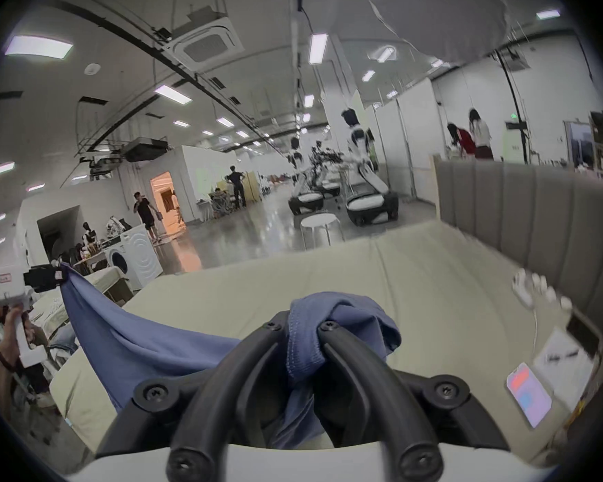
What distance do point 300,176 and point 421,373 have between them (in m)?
3.832

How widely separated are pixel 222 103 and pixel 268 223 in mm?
4475

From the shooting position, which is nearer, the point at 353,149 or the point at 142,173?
the point at 353,149

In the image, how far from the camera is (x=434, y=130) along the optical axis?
188.4cm

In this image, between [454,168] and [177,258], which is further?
[177,258]

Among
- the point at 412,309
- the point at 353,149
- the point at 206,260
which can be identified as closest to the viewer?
the point at 412,309

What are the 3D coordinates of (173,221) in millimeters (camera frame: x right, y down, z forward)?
(-5299, -777, 6928)

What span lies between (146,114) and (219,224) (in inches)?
241.40

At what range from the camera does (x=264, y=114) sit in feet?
23.651

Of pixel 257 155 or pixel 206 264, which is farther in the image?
pixel 257 155

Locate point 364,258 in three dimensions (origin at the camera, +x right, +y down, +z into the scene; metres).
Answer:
(0.275, 0.080, 0.828)

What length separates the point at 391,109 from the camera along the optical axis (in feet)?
9.008

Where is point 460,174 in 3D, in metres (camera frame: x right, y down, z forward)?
(0.749, -0.302, 0.679)

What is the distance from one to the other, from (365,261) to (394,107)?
10.813 feet

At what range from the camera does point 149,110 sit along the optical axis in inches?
194.81

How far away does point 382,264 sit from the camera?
0.745m

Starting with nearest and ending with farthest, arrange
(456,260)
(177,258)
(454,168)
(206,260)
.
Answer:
(456,260) → (454,168) → (206,260) → (177,258)

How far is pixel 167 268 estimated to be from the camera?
2.855m

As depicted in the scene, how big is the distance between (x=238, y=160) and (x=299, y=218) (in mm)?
5321

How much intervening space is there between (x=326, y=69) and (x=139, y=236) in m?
6.577

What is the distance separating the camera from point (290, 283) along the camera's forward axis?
784 millimetres

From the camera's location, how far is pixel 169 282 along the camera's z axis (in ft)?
3.445

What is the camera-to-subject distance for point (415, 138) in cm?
238.6
